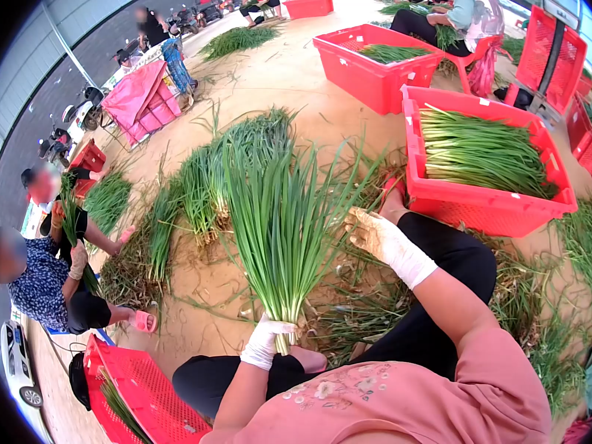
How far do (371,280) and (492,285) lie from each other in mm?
404

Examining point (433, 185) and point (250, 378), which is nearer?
point (250, 378)

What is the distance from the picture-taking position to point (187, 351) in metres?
0.742

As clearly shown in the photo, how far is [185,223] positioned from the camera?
3.220 ft

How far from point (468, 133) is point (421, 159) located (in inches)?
9.60

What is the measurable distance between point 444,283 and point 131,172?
194.0 cm

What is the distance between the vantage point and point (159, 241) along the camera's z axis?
937 mm

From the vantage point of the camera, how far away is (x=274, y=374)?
0.674 meters

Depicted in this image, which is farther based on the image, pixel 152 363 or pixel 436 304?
pixel 152 363

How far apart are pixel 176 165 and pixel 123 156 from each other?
0.927m

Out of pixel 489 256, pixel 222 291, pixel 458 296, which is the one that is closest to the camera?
pixel 458 296

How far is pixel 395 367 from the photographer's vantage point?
0.245 metres

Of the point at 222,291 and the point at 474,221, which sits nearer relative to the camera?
the point at 474,221

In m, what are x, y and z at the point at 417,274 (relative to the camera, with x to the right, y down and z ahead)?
(0.209, 0.092, 0.348)

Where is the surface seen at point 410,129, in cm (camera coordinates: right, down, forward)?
(31.1, -25.6, 53.3)

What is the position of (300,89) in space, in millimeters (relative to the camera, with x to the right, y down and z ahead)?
(14, -802, 1212)

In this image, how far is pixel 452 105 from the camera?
57.8cm

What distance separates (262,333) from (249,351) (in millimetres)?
50

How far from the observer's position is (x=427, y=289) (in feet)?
1.100

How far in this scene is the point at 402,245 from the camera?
37.1cm

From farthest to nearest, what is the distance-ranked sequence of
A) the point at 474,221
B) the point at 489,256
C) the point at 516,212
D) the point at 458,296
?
1. the point at 474,221
2. the point at 516,212
3. the point at 489,256
4. the point at 458,296

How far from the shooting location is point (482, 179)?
474 mm

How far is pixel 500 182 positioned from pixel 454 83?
1.023m
